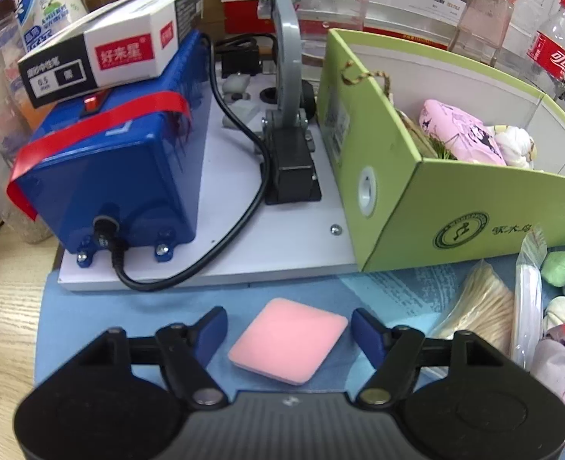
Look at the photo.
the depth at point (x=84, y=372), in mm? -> 57
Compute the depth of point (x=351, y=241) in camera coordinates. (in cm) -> 17.7
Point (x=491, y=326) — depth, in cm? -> 13.5
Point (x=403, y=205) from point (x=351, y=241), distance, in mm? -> 68
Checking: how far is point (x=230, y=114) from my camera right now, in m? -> 0.209
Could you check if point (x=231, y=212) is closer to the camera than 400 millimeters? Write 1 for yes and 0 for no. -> 1
